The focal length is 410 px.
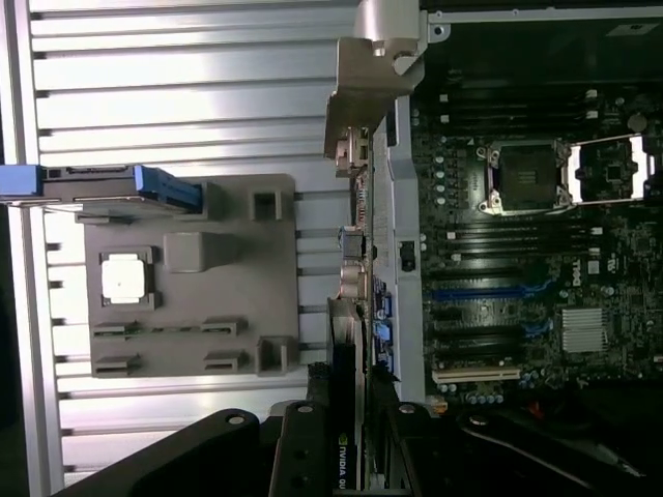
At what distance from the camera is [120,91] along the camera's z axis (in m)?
0.428

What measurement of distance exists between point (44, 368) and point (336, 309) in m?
0.431

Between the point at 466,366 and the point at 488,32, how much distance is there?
304mm

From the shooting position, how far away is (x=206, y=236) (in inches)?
11.63

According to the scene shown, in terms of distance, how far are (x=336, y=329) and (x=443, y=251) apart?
289mm

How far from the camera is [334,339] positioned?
142 millimetres

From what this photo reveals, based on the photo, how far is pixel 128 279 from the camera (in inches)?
16.03

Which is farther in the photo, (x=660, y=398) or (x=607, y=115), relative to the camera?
(x=607, y=115)

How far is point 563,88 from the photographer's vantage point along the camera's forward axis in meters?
0.408

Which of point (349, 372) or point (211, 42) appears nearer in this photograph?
point (349, 372)

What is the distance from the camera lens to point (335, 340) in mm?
144

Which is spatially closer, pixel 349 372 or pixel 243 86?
pixel 349 372

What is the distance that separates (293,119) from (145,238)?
0.649 ft

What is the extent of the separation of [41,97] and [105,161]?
0.096 meters

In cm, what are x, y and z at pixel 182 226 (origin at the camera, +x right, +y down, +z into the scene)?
(-15.2, -2.8, 42.0)

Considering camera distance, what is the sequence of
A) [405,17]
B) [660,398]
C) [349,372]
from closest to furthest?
[349,372] → [405,17] → [660,398]

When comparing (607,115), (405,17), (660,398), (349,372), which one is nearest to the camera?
(349,372)

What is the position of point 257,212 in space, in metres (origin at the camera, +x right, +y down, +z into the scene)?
(-0.070, -0.039, 0.392)

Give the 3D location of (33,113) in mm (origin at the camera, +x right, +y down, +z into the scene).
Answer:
(-315, -148, 427)

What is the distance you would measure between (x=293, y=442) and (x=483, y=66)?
14.62 inches

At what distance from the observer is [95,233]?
420 mm

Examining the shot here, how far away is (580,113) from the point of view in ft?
1.330

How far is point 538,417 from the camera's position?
377mm
